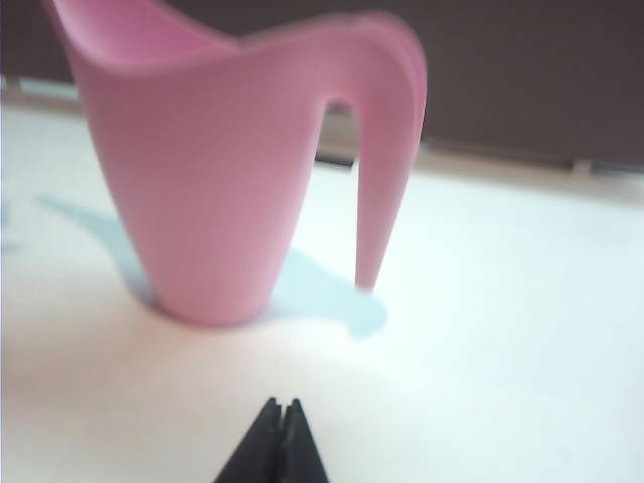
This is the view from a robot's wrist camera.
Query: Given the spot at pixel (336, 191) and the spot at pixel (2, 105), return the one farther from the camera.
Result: The spot at pixel (2, 105).
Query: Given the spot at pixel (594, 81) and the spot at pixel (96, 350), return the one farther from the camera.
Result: The spot at pixel (594, 81).
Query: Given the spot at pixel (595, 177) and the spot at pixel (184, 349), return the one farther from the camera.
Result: The spot at pixel (595, 177).
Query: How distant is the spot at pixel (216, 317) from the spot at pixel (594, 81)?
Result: 59.6 cm.
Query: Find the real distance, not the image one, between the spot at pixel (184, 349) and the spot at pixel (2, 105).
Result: 72.1 cm.
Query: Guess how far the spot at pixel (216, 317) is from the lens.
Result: 32.4 cm.
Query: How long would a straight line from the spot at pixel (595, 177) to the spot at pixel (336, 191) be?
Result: 41.0 cm.
